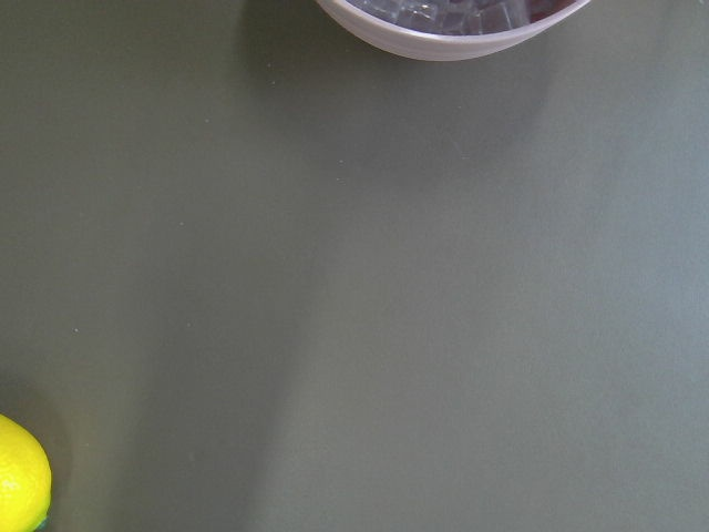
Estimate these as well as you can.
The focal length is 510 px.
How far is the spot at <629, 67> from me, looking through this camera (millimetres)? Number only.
330
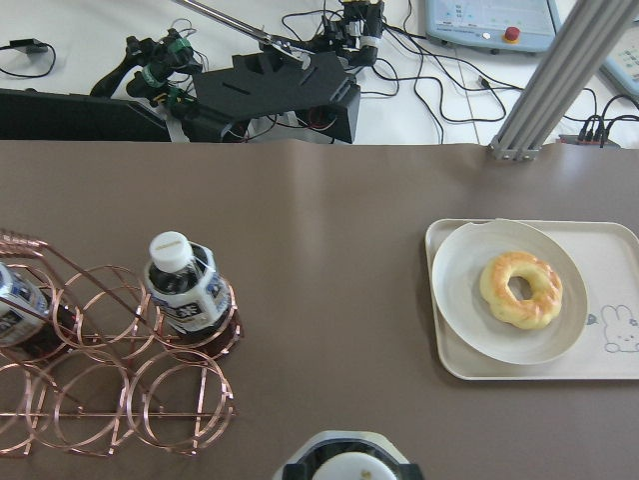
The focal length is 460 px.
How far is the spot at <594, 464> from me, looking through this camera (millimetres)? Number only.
516
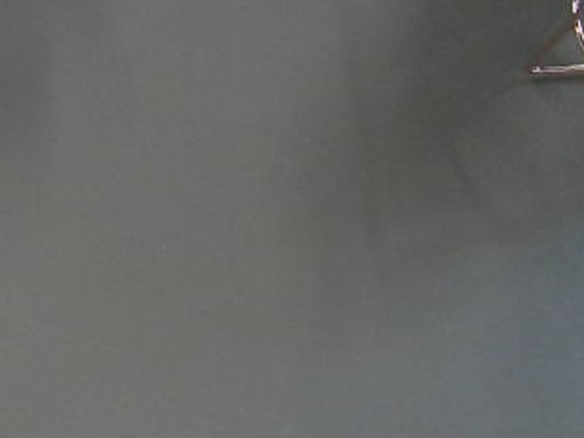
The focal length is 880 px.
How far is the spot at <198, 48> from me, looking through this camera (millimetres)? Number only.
429
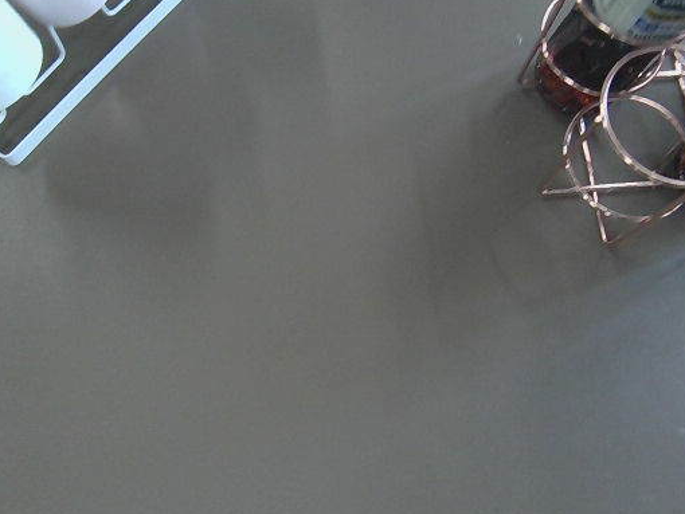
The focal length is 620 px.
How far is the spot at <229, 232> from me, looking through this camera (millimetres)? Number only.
434
